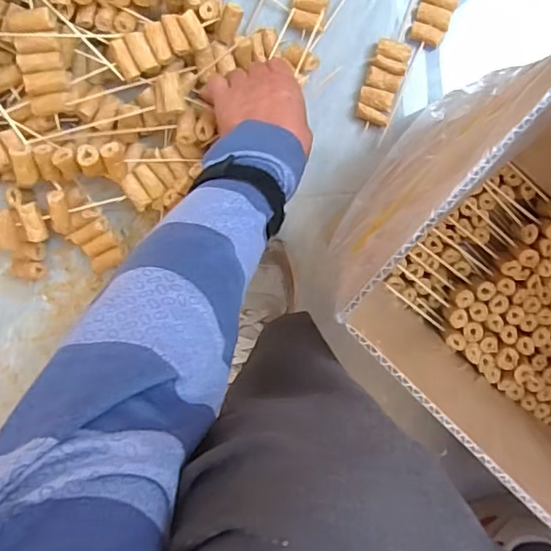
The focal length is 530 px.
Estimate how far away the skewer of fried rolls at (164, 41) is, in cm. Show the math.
Endpoints: (113, 65), (203, 25)
Actual size ≈ 9.5 cm
Size in the image = sqrt((203 - 113)^2 + (65 - 25)^2) = 98 px
Distance = focal length * actual size / size in the image = 530 * 9.5 / 98 = 51.4 cm
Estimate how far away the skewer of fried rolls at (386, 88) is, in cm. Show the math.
Endpoints: (395, 40), (367, 124)
Actual size ≈ 9.7 cm
Size in the image = sqrt((395 - 367)^2 + (124 - 40)^2) = 89 px
Distance = focal length * actual size / size in the image = 530 * 9.7 / 89 = 57.8 cm
